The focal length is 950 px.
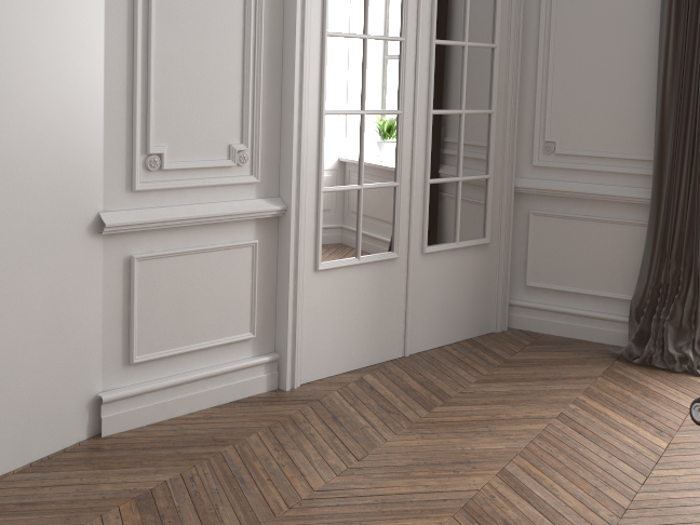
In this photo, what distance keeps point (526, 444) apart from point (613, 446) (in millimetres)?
320

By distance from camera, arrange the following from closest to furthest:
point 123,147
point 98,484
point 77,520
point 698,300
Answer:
point 77,520 < point 98,484 < point 123,147 < point 698,300

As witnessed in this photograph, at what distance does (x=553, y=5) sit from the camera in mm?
4853

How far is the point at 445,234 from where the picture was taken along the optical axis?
4.73 metres

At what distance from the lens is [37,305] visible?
3213 mm

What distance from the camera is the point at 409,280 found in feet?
15.0

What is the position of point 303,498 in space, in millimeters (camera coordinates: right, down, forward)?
(-148, 740, 3103)

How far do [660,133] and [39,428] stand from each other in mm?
3088

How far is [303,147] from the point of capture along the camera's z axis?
3.93 metres

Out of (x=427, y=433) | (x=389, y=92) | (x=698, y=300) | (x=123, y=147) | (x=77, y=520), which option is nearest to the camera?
(x=77, y=520)

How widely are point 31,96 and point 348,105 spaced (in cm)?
148

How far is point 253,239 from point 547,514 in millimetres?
1597

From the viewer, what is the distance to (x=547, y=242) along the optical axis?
5.08 m

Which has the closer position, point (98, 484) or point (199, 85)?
point (98, 484)

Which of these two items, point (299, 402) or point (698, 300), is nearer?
point (299, 402)

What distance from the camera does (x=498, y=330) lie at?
514 cm

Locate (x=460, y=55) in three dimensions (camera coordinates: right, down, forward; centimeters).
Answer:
(54, -101, 460)

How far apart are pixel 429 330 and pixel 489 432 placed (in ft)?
3.58

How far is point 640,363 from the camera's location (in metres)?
4.61

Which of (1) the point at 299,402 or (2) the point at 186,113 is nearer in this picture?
(2) the point at 186,113

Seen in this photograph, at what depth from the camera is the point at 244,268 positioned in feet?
12.8

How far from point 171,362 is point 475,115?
2005 mm

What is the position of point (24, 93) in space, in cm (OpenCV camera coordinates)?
(-105, -54, 303)
